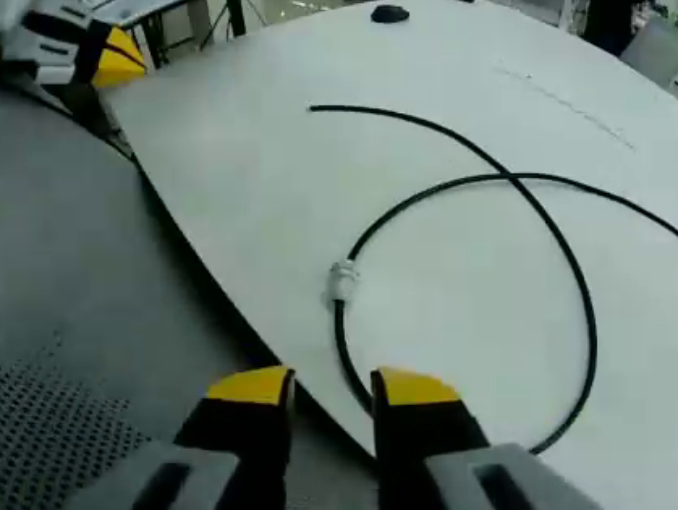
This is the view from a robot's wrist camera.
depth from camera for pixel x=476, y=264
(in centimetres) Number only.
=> 27.7
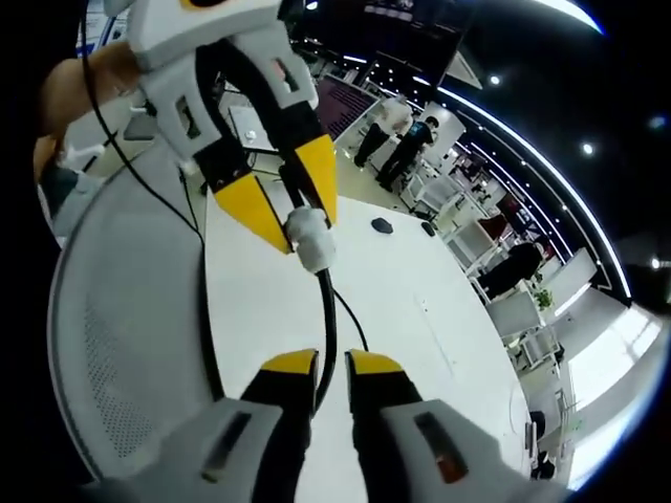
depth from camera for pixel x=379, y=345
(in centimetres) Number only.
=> 46.0
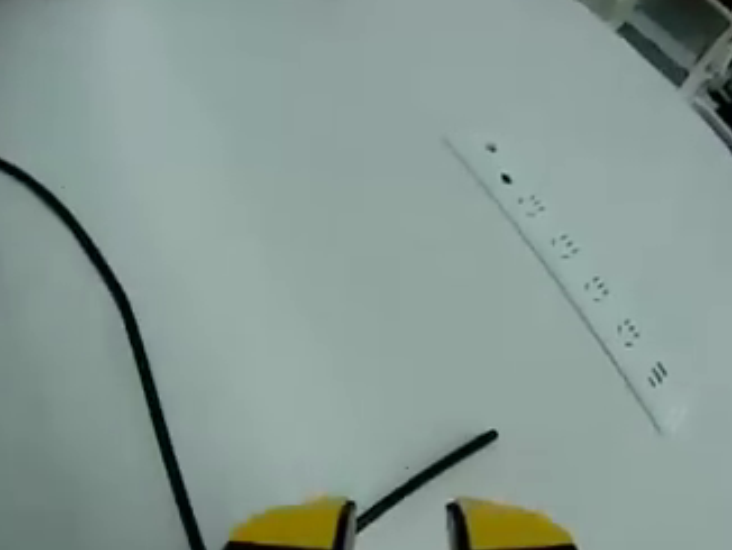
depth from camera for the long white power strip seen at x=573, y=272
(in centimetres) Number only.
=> 34.4
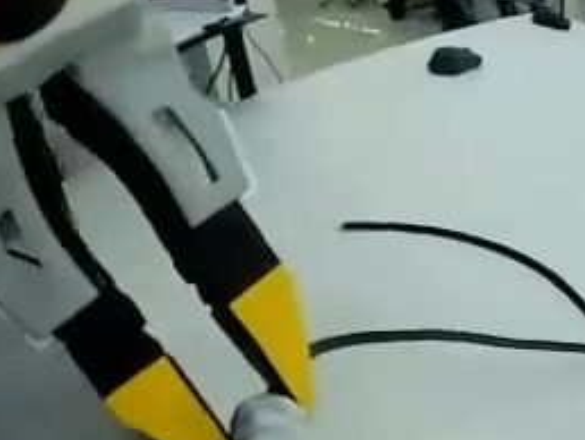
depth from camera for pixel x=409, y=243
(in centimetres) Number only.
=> 40.9
